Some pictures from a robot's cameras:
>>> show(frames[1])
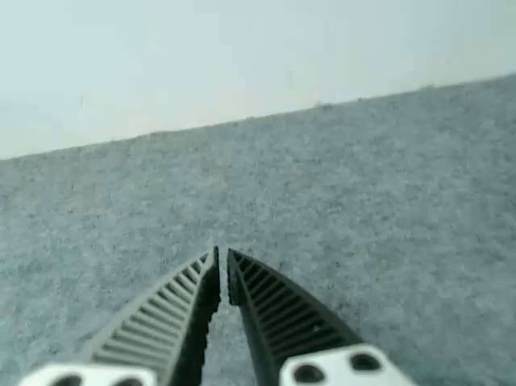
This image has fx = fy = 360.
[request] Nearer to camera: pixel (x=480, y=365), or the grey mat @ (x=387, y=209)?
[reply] pixel (x=480, y=365)
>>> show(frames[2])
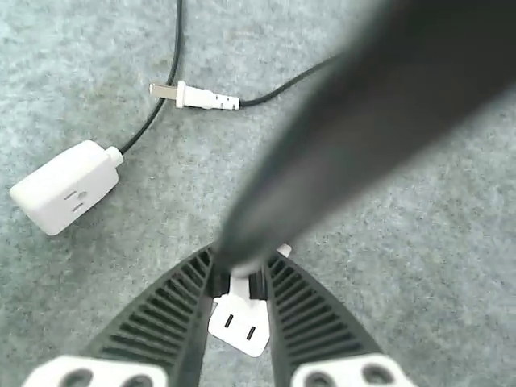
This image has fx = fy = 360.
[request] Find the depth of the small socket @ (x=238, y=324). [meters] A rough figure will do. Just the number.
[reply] 0.18
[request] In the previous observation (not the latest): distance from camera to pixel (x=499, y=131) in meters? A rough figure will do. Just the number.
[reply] 0.32
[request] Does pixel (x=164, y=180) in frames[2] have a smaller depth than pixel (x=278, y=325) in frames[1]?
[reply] no
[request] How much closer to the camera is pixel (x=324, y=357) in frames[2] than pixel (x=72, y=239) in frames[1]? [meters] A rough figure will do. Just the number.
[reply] 0.20
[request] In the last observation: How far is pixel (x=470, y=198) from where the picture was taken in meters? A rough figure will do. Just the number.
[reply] 0.21
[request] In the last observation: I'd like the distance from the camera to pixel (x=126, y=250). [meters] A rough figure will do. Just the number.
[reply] 0.21
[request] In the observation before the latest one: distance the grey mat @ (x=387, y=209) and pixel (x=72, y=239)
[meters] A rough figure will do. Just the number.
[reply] 0.24
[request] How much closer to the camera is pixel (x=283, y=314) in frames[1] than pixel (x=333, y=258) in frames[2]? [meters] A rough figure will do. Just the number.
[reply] 0.11
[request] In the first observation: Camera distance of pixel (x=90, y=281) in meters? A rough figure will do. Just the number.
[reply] 0.25
